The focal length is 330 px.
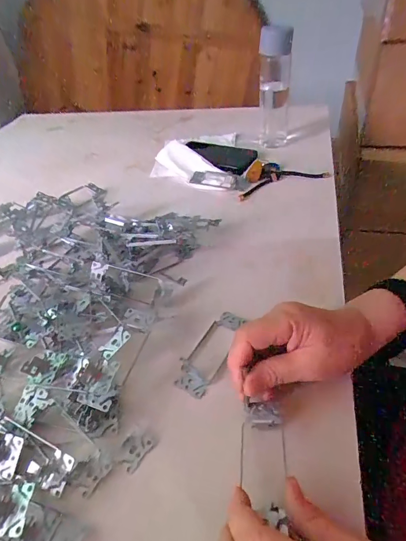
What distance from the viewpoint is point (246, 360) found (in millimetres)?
288

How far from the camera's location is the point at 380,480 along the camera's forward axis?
0.265 m

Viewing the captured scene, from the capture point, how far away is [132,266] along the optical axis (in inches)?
17.86

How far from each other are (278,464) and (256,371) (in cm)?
7.8

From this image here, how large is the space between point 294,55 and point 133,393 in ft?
1.938

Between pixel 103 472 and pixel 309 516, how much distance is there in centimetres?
16.9

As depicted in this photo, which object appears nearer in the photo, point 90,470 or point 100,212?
point 90,470

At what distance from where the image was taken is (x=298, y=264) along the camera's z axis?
0.451m

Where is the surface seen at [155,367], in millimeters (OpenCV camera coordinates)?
(-51, 105, 361)

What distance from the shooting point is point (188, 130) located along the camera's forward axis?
803 millimetres

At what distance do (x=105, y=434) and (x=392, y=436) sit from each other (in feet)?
0.818

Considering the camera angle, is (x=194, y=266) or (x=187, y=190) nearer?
(x=194, y=266)

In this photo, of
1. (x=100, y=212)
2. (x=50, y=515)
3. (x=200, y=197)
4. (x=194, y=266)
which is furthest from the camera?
(x=200, y=197)

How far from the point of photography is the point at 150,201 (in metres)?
0.598

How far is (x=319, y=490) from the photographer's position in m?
0.266

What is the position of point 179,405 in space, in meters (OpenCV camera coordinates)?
(-0.023, 0.132, 0.327)

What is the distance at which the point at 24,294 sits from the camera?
41.8 centimetres

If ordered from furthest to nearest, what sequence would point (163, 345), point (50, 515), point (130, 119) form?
1. point (130, 119)
2. point (163, 345)
3. point (50, 515)

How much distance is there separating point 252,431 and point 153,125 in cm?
74.1

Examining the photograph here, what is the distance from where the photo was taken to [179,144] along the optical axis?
0.645 m

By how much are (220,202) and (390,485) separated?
427 mm

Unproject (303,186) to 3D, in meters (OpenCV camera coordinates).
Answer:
(0.168, -0.140, 0.560)

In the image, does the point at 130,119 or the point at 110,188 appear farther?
the point at 130,119
